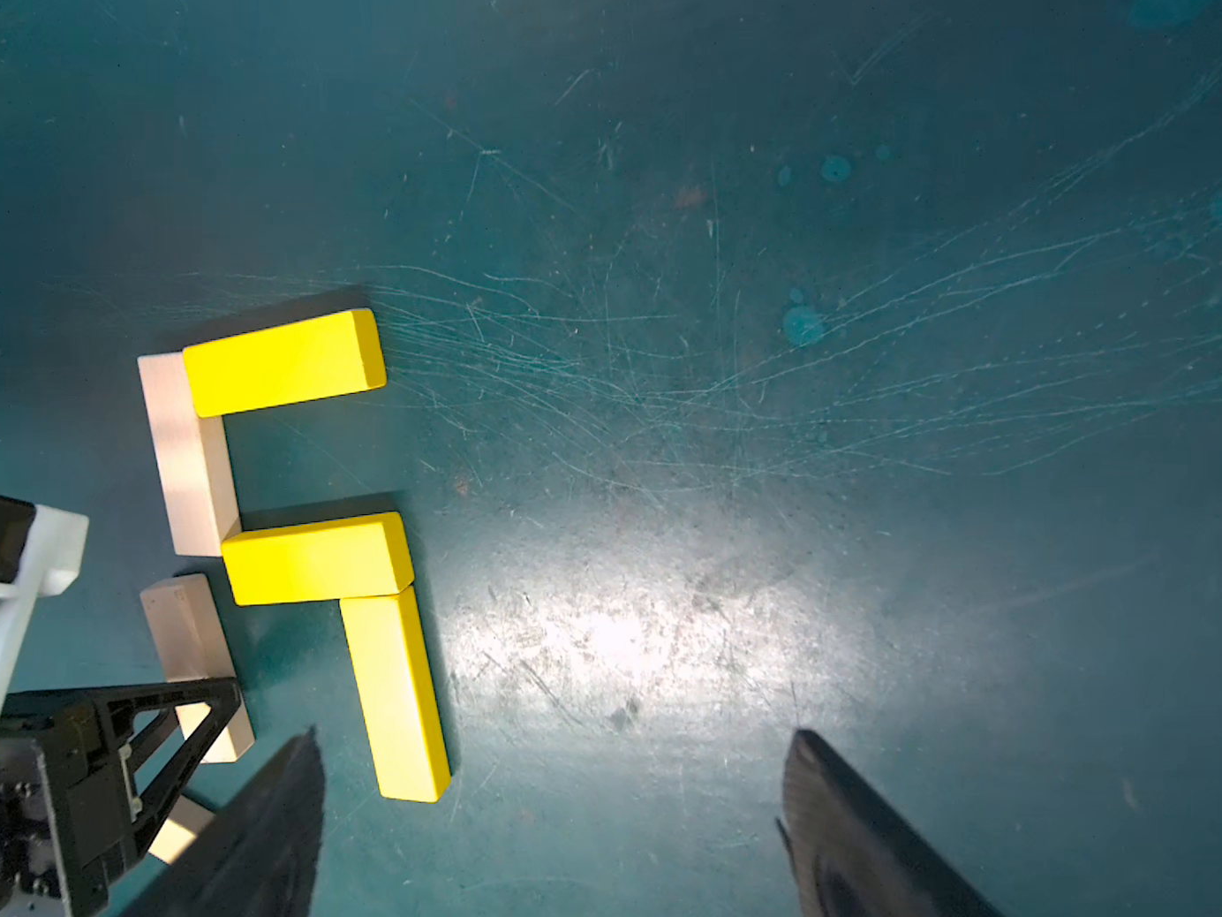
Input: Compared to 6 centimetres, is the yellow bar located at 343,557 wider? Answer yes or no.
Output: no
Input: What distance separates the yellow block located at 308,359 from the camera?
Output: roughly 23.8 centimetres
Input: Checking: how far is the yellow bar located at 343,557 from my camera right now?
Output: roughly 24.9 centimetres
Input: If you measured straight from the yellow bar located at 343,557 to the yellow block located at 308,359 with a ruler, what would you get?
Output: roughly 7.7 centimetres
